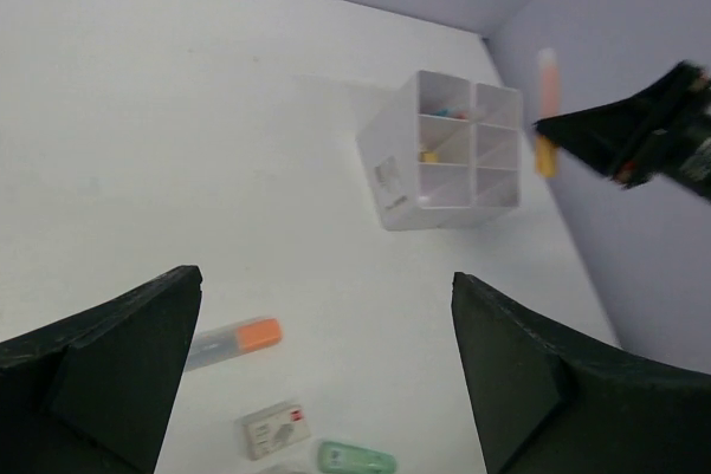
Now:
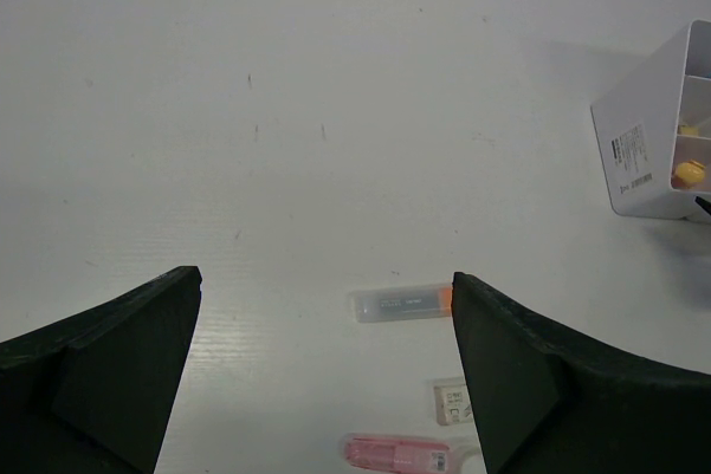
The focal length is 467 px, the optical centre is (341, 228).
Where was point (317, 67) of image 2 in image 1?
[79, 114]
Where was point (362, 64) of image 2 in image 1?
[131, 108]
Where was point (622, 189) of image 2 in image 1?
[388, 208]
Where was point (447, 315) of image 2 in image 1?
[246, 351]
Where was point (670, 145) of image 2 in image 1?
[414, 172]
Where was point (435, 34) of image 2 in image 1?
[207, 76]
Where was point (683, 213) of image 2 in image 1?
[436, 222]
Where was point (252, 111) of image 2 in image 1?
[1, 168]
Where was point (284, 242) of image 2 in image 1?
[58, 311]
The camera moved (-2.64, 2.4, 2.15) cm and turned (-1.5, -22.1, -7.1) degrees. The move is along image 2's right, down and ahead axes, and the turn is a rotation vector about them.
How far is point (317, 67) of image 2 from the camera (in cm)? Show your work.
Same point in image 1: (79, 114)
Lens distortion: small
With the camera's turn undone = (79, 114) rotated by (1.5, 22.1, 7.1) degrees = (295, 97)
Shift in y = 97 - 67 = 30 px
Pixels from centre = 97 - 228 = -131 px
Depth = (focal length * move down - pixels from centre * move ahead) / shift = (467 * 2.4 - (-131) * 2.15) / 30 = (1120.8 - (-281.65)) / 30 = 1402.45 / 30 = 46.7 cm
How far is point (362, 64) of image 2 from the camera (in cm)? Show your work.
Same point in image 1: (131, 108)
Lens distortion: small
With the camera's turn undone = (131, 108) rotated by (1.5, 22.1, 7.1) degrees = (338, 93)
Shift in y = 93 - 64 = 29 px
Pixels from centre = 93 - 228 = -135 px
Depth = (focal length * move down - pixels from centre * move ahead) / shift = (467 * 2.4 - (-135) * 2.15) / 29 = (1120.8 - (-290.25)) / 29 = 1411.05 / 29 = 48.7 cm
